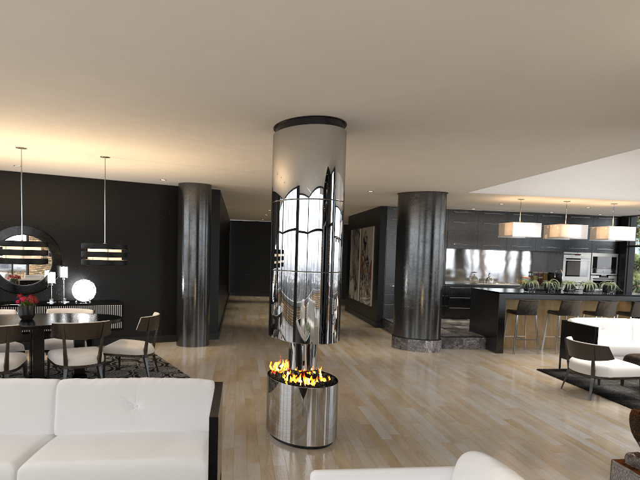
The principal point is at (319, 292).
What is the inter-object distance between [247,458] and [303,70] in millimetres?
2894

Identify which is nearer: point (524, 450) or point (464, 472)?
point (464, 472)

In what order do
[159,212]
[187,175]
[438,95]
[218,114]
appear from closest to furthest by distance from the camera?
[438,95] < [218,114] < [187,175] < [159,212]

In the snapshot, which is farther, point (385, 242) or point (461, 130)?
point (385, 242)

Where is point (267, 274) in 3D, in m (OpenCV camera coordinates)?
(-1.91, -0.67, 20.23)

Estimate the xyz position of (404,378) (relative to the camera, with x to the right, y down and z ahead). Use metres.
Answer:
(1.14, 1.15, 7.41)

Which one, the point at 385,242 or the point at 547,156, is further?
the point at 385,242

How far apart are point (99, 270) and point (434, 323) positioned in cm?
566

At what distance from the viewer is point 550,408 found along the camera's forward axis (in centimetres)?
613

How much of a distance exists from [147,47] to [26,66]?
3.10ft

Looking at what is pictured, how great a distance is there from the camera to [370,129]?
15.9 feet

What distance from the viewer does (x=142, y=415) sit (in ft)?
11.4

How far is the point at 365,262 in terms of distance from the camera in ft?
44.2

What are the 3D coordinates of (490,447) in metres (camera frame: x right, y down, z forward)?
(1.49, 1.35, 4.80)

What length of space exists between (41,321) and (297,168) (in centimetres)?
373

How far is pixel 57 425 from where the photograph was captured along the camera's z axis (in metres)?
3.39

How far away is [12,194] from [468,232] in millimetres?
9095

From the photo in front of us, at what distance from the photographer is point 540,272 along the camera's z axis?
13.5 m

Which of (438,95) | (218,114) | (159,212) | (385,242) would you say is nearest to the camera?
(438,95)

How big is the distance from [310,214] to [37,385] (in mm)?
2314

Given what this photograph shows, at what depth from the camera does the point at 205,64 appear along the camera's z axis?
327cm

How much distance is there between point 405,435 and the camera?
506cm

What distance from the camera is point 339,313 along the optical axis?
4701mm
